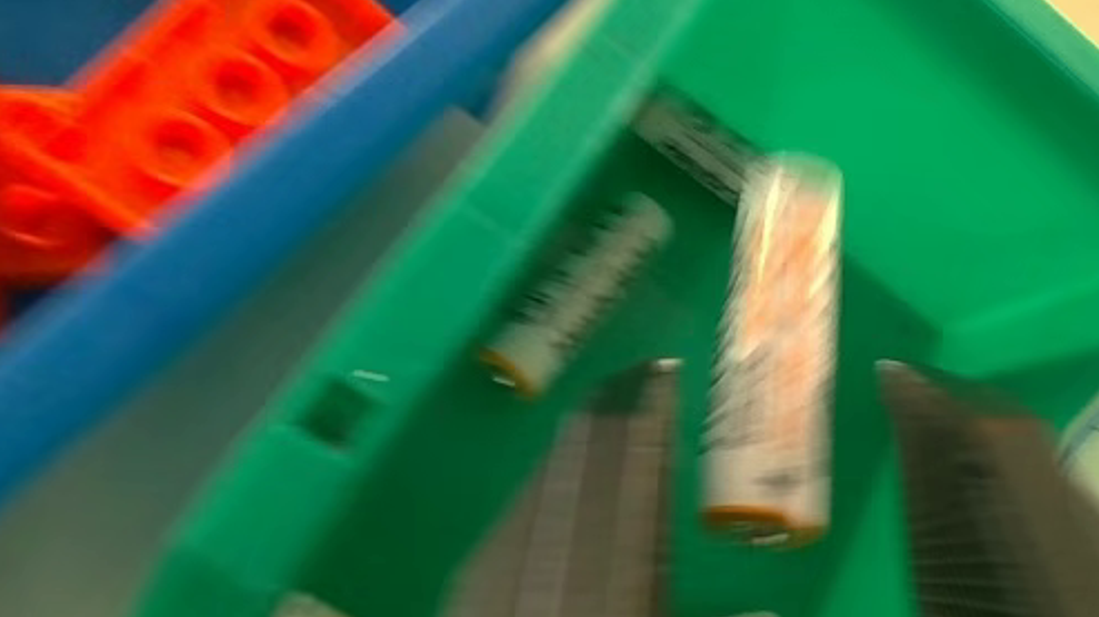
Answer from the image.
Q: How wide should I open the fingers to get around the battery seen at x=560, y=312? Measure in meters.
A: ~0.013m
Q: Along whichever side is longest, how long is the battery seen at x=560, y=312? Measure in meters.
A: ~0.050m
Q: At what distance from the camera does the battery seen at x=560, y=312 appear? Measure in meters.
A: ~0.171m
